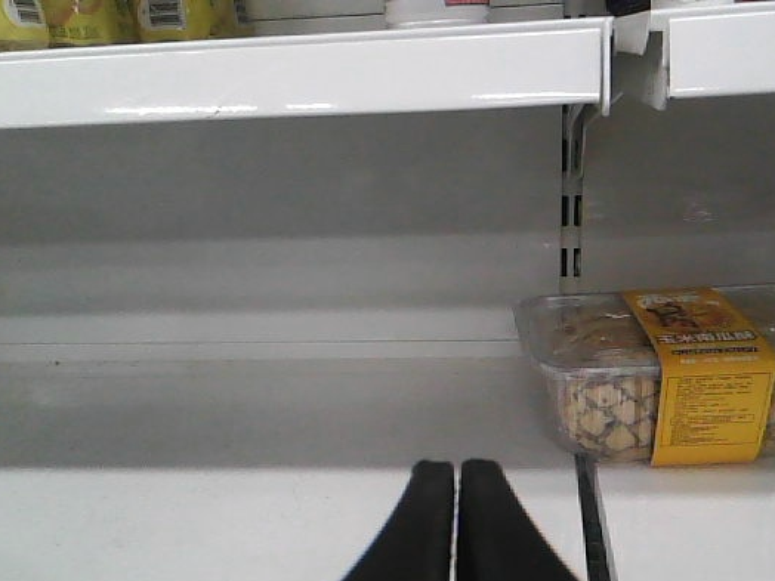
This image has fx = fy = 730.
What distance lies between the snack box at (587, 346) and the tips of the gripper? Reply in plain English.
The straight-line distance between the gripper tips and the snack box at (587, 346) is 16.1 inches.
Is the gripper to the left of the yellow label at (719, 362) in the image? (Y/N)
Y
Along the approach axis, how far is the yellow label at (719, 362) ahead of the jaws? Reply in plain English.
The forward offset of the yellow label at (719, 362) from the gripper's fingertips along the tool axis is 13.1 inches.
